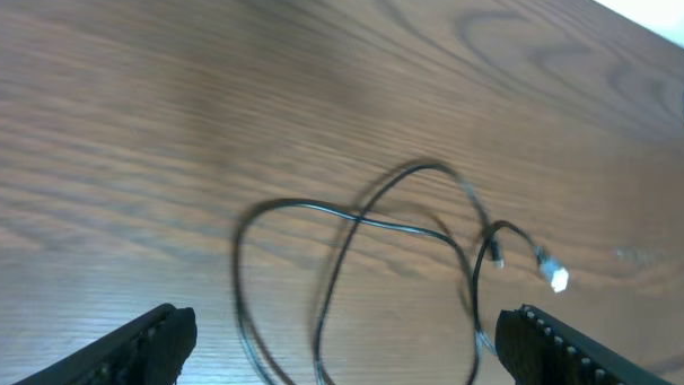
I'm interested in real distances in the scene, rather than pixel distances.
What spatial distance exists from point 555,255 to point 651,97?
281 mm

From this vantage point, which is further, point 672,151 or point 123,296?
point 672,151

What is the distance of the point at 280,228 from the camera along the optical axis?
28.3cm

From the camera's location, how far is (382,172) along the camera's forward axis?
0.319m

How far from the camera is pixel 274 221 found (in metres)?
0.282

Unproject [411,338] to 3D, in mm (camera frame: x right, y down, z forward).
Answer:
(61, 129, 321)

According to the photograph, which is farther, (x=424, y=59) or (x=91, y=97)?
(x=424, y=59)

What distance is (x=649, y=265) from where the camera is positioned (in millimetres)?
458

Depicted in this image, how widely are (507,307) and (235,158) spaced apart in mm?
298

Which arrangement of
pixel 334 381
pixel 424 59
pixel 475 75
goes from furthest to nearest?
pixel 475 75, pixel 424 59, pixel 334 381

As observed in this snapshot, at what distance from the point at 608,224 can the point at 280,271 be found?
15.73 inches

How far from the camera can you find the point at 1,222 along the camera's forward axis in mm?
221

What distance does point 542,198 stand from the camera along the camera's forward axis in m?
0.392

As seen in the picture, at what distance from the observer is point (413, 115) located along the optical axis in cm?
33.5

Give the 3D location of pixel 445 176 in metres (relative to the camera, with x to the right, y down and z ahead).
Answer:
(0.097, -0.015, 0.344)

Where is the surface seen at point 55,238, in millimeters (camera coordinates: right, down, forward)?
(-179, 29, 230)

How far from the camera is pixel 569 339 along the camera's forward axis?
0.073m

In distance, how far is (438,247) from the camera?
1.105ft

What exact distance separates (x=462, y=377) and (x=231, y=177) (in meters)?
0.276

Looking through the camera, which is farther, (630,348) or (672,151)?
(672,151)

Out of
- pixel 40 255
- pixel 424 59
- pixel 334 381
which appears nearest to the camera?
pixel 40 255

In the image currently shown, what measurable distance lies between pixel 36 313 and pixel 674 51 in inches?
30.11

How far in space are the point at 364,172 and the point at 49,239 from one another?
0.223m
